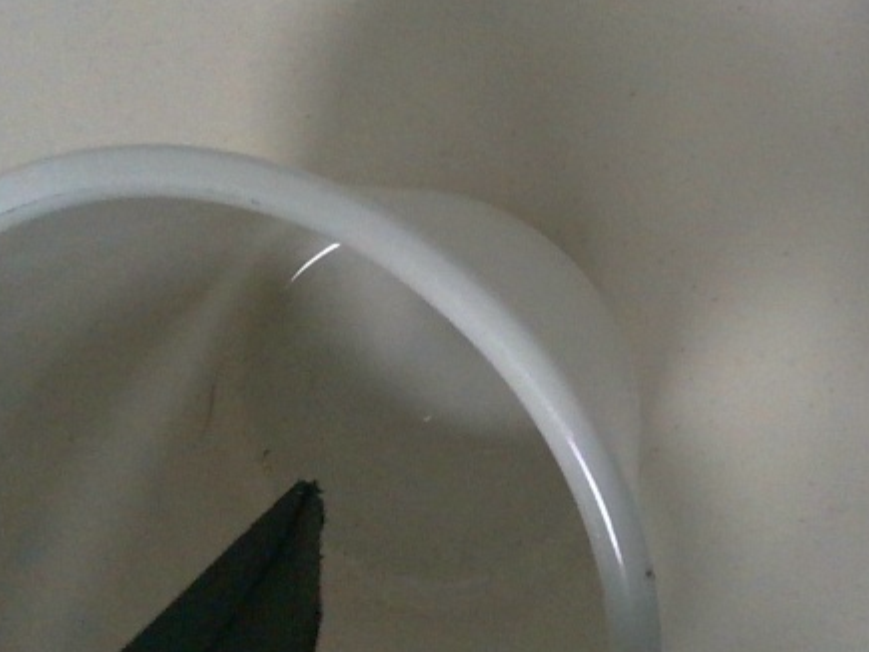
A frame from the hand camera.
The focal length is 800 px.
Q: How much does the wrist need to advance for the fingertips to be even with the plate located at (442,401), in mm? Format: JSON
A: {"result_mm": 53}
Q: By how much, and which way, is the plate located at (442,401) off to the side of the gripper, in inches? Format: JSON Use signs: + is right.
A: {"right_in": -0.8}
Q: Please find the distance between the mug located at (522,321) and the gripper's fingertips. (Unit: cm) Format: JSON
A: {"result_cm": 3.3}
